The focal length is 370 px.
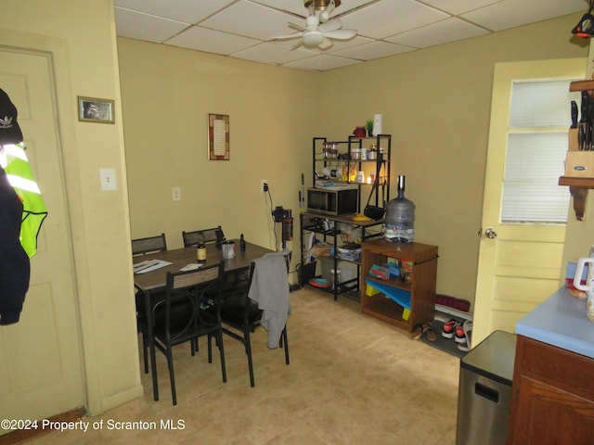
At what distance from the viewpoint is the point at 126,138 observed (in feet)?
10.3

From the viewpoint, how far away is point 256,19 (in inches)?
104

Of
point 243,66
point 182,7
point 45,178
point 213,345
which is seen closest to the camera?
point 45,178

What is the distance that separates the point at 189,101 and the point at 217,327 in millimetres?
2112

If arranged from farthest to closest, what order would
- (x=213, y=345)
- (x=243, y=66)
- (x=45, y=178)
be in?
(x=243, y=66) → (x=213, y=345) → (x=45, y=178)

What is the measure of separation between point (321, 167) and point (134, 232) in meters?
2.28

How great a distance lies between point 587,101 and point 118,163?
2393 millimetres

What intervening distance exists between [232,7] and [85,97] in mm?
1097

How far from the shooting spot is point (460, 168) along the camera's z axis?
3324 mm

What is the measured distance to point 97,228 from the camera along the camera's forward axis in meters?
2.19

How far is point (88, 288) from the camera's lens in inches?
86.1

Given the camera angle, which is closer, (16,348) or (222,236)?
(16,348)

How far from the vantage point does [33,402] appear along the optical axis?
2.17 m

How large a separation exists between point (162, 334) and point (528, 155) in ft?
8.65

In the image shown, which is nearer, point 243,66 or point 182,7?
point 182,7

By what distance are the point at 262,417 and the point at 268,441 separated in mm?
202

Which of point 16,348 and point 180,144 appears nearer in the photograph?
point 16,348

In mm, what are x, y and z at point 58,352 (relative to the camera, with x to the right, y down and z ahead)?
(-1417, 773, 2211)

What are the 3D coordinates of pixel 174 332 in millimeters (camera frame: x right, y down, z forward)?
(-782, 705, 2391)

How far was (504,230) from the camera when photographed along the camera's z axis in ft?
8.33

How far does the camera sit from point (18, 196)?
1.63m

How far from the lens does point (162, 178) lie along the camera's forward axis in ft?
11.1

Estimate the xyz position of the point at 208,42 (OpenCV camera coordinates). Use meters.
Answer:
(-0.76, -1.54, 3.19)
